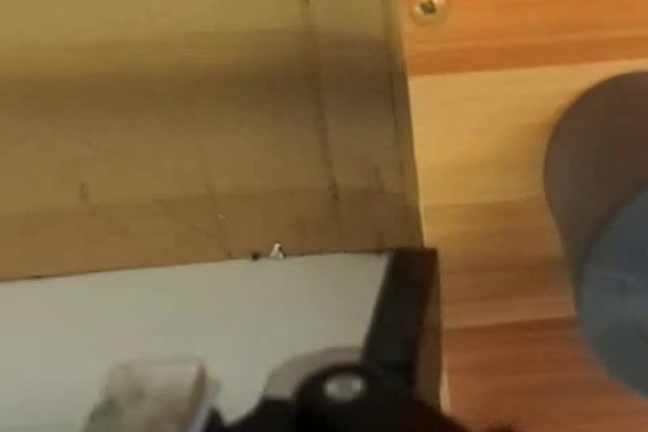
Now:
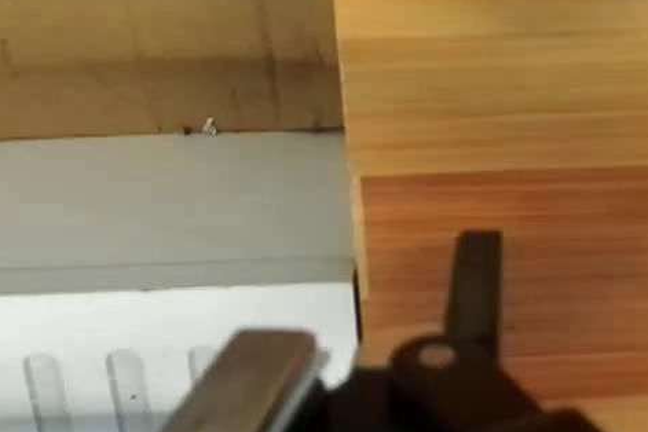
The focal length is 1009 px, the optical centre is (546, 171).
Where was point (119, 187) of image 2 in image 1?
[201, 326]
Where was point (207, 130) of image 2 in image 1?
[274, 254]
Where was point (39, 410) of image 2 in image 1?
out of view
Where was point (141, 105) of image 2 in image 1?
[212, 236]
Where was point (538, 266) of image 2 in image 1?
[612, 402]
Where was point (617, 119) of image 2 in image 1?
out of view
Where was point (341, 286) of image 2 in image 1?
hidden
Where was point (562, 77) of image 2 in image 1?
hidden
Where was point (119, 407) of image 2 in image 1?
out of view
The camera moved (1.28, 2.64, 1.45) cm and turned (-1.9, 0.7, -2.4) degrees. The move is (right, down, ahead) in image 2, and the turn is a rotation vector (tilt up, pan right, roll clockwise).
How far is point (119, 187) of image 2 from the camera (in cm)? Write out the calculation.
Match in image 1: (201, 326)
Lens distortion: small
Corrected for the turn = (201, 326) rotated by (1.9, -0.7, 2.4) degrees = (183, 278)
Parallax in y = 278 - 187 = 91 px
Pixels from centre = 278 - 171 = 107 px
Depth = (focal length * move down - pixels from centre * move ahead) / parallax = (1009 * 2.64 - 107 * 1.45) / 91 = (2663.76 - 155.15) / 91 = 2508.61 / 91 = 27.6 cm
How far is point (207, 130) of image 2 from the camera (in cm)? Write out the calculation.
Match in image 1: (274, 254)
Lens distortion: small
Corrected for the turn = (274, 254) rotated by (1.9, -0.7, 2.4) degrees = (259, 209)
Parallax in y = 209 - 130 = 79 px
Pixels from centre = 209 - 171 = 38 px
Depth = (focal length * move down - pixels from centre * move ahead) / parallax = (1009 * 2.64 - 38 * 1.45) / 79 = (2663.76 - 55.1) / 79 = 2608.66 / 79 = 33.0 cm
